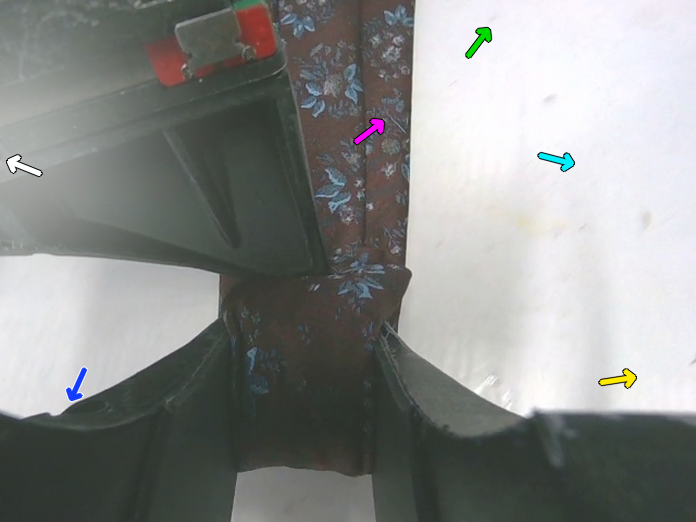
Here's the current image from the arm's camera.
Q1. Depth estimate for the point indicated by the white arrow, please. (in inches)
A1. 3.0 inches

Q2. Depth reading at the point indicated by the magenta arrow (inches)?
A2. 6.7 inches

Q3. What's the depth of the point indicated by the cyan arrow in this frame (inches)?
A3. 7.1 inches

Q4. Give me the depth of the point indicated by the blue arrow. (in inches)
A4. 6.2 inches

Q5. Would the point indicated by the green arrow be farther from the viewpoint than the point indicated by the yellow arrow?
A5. Yes

